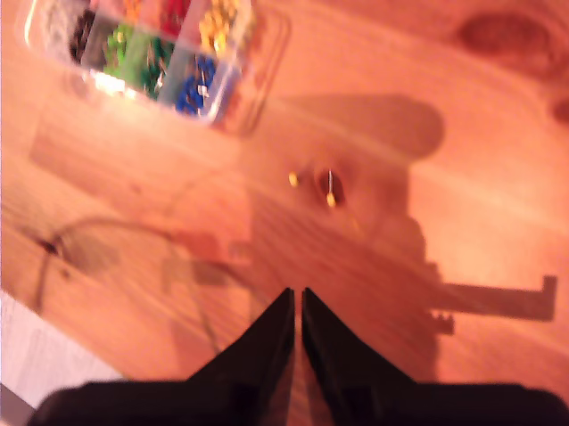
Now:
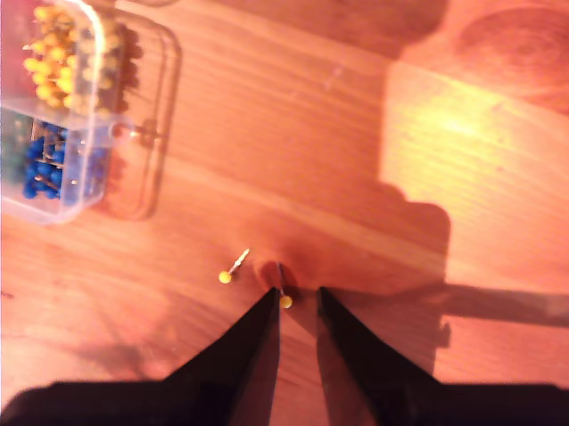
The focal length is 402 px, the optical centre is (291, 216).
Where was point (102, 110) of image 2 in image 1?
[238, 58]
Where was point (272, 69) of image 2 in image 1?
[346, 41]
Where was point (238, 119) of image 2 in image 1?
[319, 72]
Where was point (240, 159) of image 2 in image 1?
[316, 97]
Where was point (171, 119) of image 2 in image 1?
[276, 71]
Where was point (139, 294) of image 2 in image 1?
[230, 192]
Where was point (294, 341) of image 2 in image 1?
[335, 233]
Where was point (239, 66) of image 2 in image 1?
[325, 39]
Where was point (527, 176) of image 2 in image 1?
[504, 114]
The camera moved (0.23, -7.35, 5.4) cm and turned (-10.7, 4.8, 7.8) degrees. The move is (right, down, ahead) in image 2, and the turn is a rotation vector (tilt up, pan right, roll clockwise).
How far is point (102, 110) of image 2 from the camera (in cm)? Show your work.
Same point in image 1: (238, 58)
Lens distortion: small
Without the rotation = (238, 58) rotated by (10.7, -4.8, -7.8) degrees = (167, -28)
Parallax in y = -28 - 110 = -138 px
Pixels from centre = -28 - 216 = -244 px
Depth = (focal length * move down - pixels from centre * move ahead) / parallax = (402 * (-7.35) - (-244) * 5.4) / (-138) = (-2954.7 - (-1317.6)) / (-138) = -1637.1 / (-138) = 11.9 cm
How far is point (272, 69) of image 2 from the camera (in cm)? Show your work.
Same point in image 1: (346, 41)
Lens distortion: small
Without the rotation = (346, 41) rotated by (10.7, -4.8, -7.8) degrees = (284, -60)
Parallax in y = -60 - 69 = -129 px
Pixels from centre = -60 - 216 = -276 px
Depth = (focal length * move down - pixels from centre * move ahead) / parallax = (402 * (-7.35) - (-276) * 5.4) / (-129) = (-2954.7 - (-1490.4)) / (-129) = -1464.3 / (-129) = 11.4 cm
